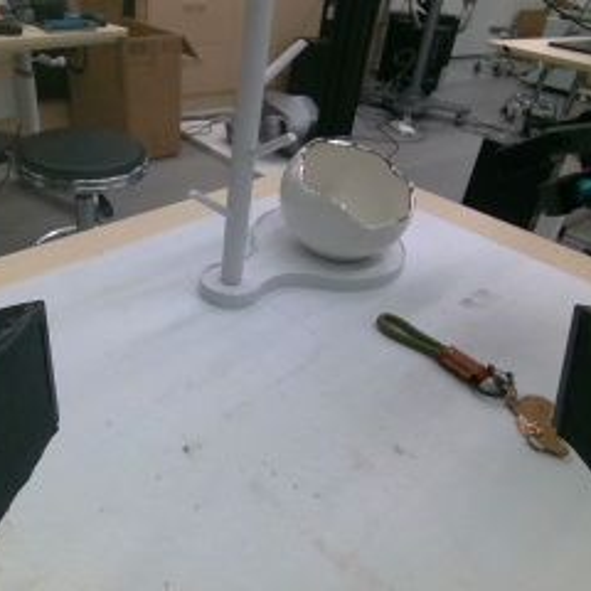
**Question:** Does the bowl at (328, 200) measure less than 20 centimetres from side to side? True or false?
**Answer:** true

